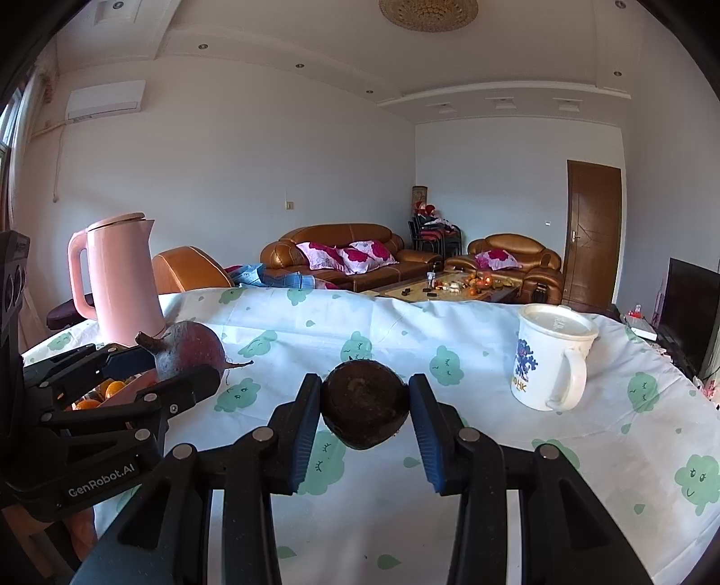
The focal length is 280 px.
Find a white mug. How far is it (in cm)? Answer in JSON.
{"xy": [556, 338], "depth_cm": 21.3}
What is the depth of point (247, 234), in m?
2.561
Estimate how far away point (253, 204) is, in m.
2.535
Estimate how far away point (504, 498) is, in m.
0.049
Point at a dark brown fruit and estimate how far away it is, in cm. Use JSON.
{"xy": [363, 397], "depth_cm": 11.2}
